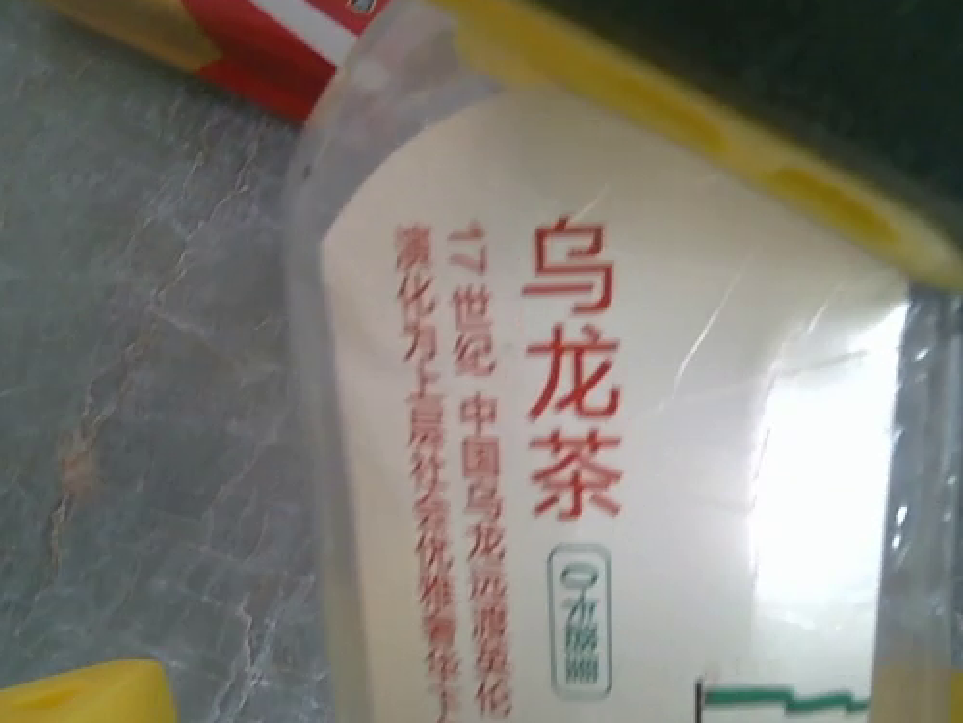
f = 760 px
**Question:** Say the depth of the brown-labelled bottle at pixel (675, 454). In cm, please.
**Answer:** 5.8 centimeters

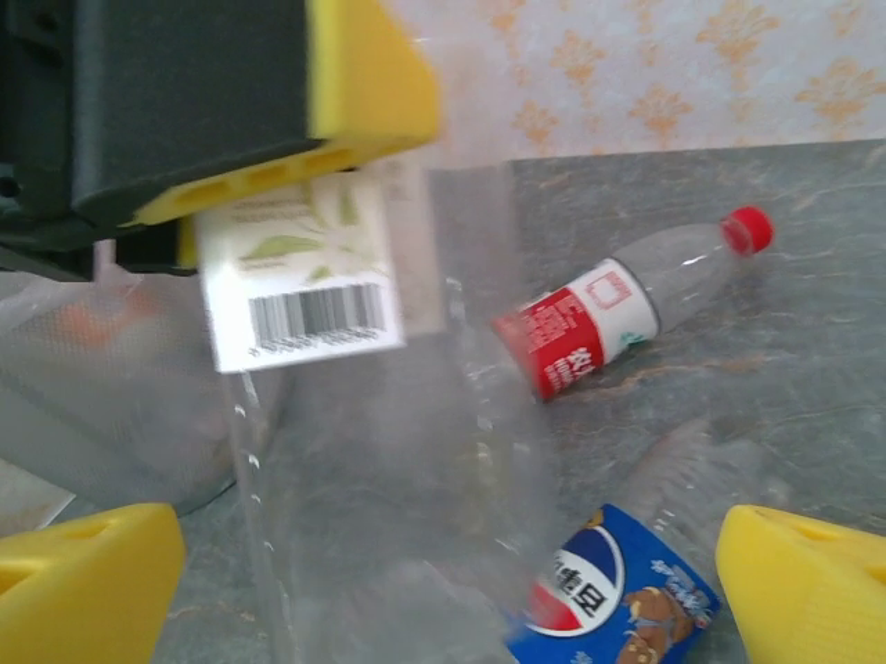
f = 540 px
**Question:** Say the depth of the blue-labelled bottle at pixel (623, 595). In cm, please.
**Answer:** 21.6 centimeters

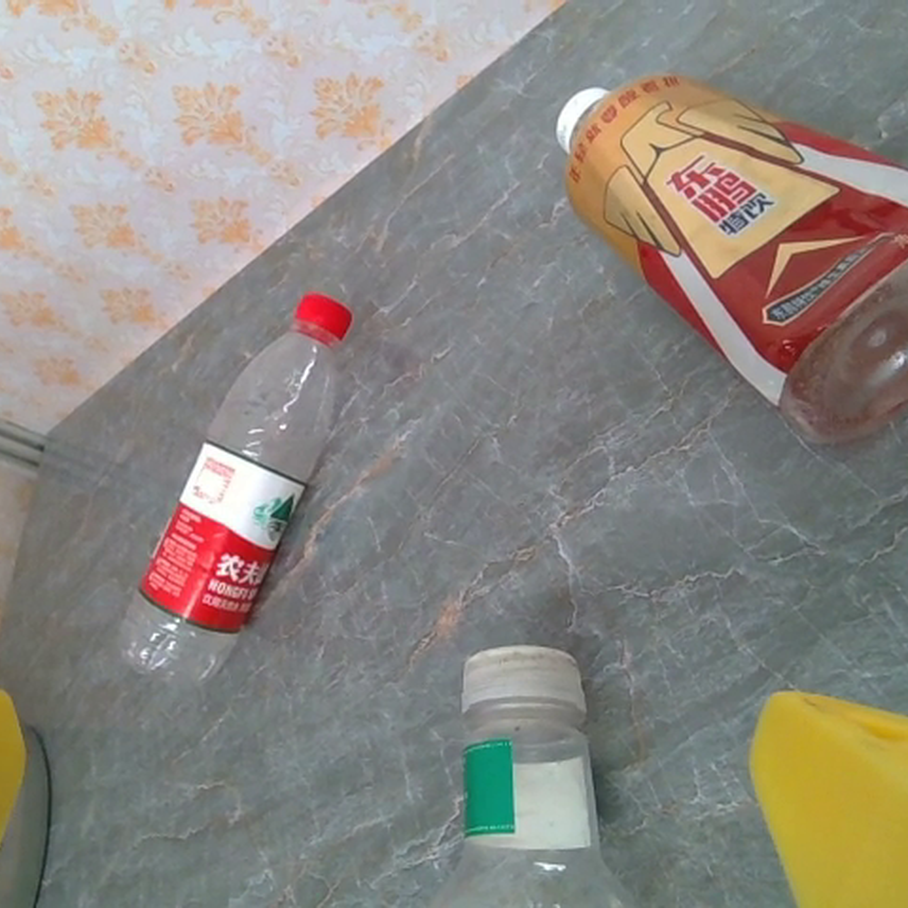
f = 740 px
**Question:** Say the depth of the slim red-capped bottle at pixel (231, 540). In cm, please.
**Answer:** 38.6 centimeters

